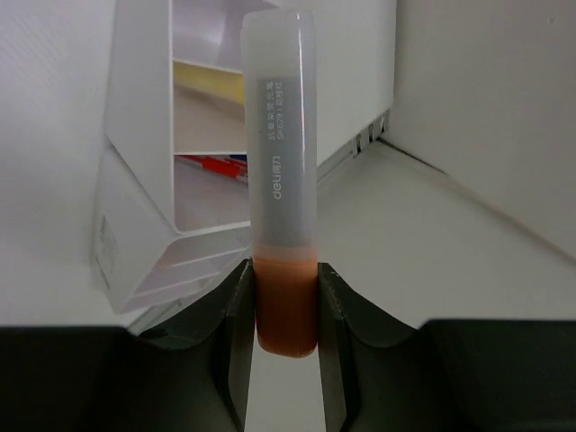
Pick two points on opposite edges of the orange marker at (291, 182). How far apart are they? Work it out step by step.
True span ~ 2.2 cm
Edges: (249, 183), (316, 182)
Span in the image = sqrt((316 - 249)**2 + (183 - 182)**2) = 67 px
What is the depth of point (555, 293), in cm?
46.9
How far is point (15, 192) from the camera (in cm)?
28.0
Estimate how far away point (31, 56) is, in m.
0.236
